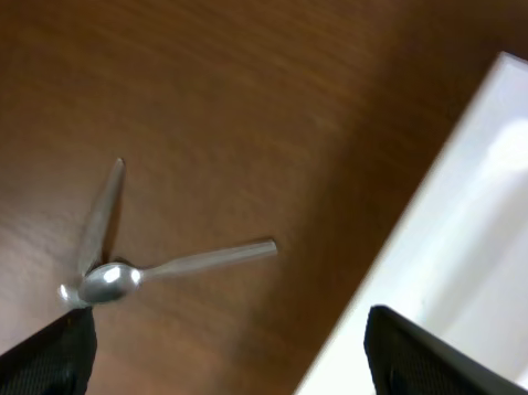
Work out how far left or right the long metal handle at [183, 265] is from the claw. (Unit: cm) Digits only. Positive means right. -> -3.3
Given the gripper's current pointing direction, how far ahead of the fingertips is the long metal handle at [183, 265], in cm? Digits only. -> 13.3
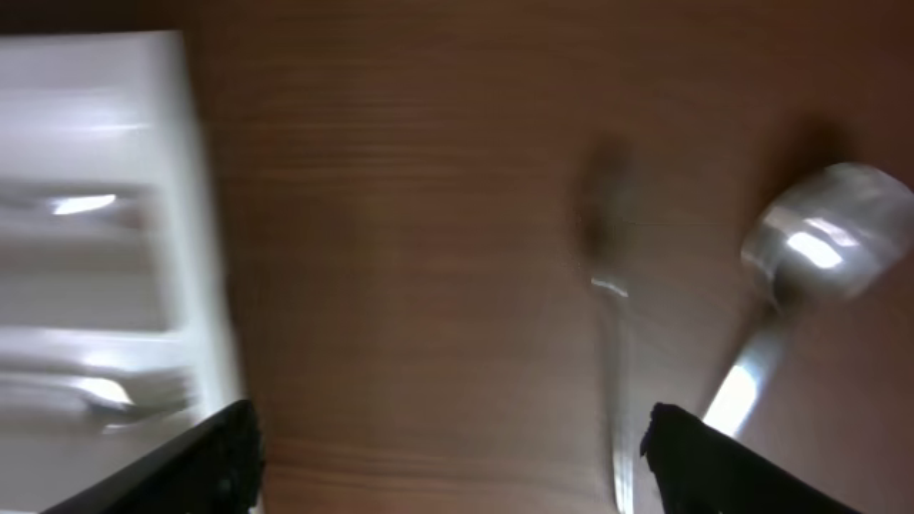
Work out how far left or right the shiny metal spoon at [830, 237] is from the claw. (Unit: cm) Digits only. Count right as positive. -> 16.7
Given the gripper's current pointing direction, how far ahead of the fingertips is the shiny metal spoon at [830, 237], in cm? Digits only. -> 11.8
